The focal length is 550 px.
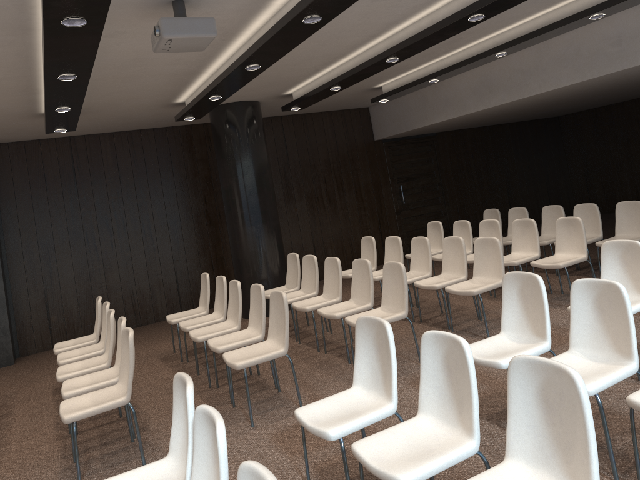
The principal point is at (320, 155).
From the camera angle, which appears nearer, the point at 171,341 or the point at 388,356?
the point at 388,356

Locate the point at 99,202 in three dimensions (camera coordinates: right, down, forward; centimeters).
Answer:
(-349, 74, 869)

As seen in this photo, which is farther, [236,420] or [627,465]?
[236,420]

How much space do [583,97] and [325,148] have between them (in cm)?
462

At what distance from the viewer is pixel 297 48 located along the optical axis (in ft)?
18.5

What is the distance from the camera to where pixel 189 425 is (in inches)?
98.3

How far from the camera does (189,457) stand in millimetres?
2469

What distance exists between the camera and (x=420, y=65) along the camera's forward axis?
766cm

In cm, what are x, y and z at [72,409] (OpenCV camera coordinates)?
(-174, 179, 385)

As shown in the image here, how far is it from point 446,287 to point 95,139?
19.8ft

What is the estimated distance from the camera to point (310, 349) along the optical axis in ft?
19.4

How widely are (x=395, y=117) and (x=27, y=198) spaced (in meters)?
6.37

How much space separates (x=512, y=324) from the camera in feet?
12.6

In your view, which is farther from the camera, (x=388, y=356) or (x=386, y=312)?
(x=386, y=312)

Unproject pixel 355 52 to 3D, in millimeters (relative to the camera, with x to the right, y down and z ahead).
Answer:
(409, -1175, 6236)

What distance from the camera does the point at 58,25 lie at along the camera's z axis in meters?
3.29

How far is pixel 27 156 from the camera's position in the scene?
8.31 meters

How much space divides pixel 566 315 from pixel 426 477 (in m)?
3.89

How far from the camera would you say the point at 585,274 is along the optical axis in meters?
7.18

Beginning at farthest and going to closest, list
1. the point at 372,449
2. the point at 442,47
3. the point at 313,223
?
the point at 313,223
the point at 442,47
the point at 372,449

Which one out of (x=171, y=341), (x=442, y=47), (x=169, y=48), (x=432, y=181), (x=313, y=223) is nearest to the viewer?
(x=169, y=48)

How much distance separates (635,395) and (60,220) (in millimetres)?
7974

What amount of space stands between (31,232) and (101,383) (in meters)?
4.73
